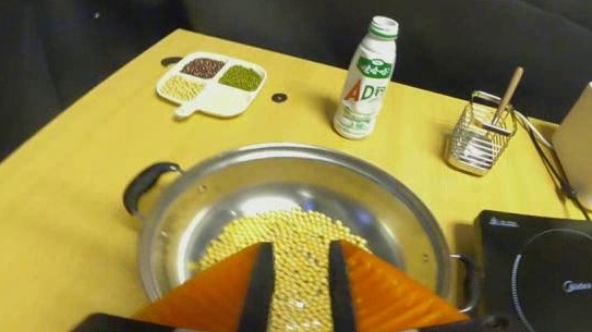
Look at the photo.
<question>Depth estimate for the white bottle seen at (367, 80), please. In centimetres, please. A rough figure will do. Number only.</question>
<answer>45</answer>
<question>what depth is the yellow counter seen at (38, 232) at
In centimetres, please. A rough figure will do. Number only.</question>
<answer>32</answer>
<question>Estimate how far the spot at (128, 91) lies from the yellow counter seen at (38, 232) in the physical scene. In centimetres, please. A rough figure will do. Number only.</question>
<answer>31</answer>
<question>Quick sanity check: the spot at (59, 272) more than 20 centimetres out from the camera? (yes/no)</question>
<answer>Yes.</answer>
